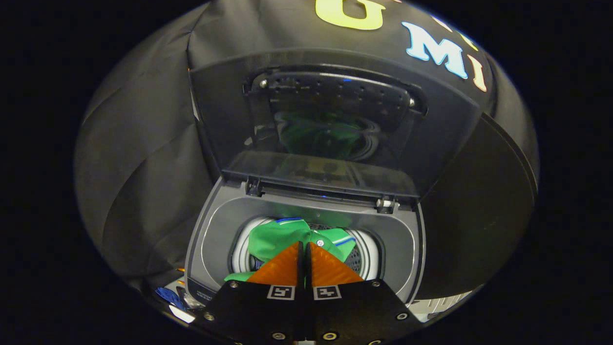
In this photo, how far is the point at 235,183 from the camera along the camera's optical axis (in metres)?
0.253

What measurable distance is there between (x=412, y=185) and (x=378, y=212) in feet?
0.227

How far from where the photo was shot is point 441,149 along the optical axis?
149 millimetres

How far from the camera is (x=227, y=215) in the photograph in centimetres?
22.6

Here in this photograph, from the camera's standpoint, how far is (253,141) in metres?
0.192

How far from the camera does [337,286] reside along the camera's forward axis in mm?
62

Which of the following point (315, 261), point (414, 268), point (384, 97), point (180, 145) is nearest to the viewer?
point (315, 261)

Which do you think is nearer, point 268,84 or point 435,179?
point 268,84

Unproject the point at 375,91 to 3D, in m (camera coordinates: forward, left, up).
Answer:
(0.125, -0.066, 0.090)

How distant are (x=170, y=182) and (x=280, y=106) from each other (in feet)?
1.804

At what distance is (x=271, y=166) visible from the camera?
21.7 cm

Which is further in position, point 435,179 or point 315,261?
point 435,179

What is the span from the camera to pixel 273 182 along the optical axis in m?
0.238

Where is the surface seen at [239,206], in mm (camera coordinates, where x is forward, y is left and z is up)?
(238, 110, -62)

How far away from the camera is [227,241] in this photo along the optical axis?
0.700 feet

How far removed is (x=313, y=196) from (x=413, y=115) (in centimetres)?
18.6

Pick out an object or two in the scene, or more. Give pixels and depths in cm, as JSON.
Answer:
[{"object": "washing machine", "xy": [221, 225], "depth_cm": 21.4}]
